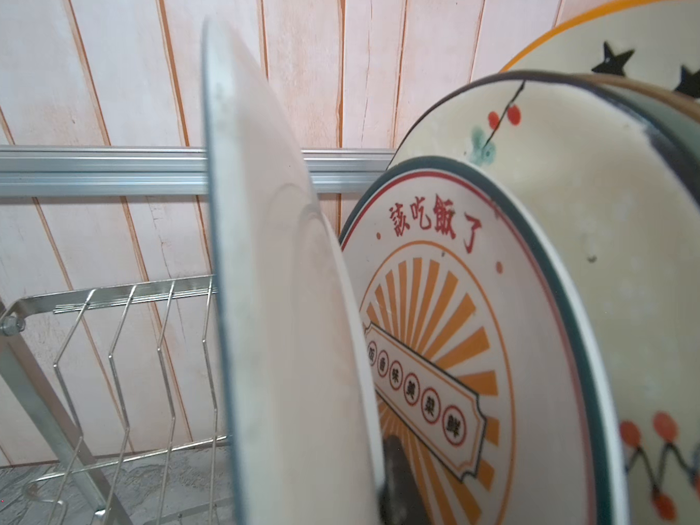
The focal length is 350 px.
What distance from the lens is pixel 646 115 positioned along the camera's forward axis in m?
0.071

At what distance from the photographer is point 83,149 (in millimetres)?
285

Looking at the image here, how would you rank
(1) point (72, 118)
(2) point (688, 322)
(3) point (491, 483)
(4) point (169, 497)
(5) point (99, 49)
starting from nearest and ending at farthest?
(2) point (688, 322) → (3) point (491, 483) → (5) point (99, 49) → (1) point (72, 118) → (4) point (169, 497)

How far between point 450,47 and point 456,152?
218 millimetres

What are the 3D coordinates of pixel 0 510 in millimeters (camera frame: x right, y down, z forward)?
(-407, 272, 415)

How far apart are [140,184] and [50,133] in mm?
97

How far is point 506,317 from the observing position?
0.091 meters

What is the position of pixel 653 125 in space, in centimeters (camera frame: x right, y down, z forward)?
(6.2, -2.6, 6.9)

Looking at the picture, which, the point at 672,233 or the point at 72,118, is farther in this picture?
the point at 72,118

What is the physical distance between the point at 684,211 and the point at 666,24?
80 millimetres

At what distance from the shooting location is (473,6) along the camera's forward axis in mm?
286

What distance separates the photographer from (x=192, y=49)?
28.2 centimetres

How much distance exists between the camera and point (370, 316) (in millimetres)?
172

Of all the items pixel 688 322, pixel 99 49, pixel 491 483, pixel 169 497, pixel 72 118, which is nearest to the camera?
pixel 688 322

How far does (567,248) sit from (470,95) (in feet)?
0.206

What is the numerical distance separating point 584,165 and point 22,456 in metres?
0.667

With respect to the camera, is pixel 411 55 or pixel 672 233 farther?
pixel 411 55

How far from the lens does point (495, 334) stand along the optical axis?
0.316 ft

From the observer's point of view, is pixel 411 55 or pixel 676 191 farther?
pixel 411 55

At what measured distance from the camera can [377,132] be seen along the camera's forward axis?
12.94 inches

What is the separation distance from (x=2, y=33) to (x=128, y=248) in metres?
0.178

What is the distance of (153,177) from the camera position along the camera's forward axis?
0.931ft

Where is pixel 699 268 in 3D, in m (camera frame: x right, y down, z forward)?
(0.061, 0.001, 0.059)
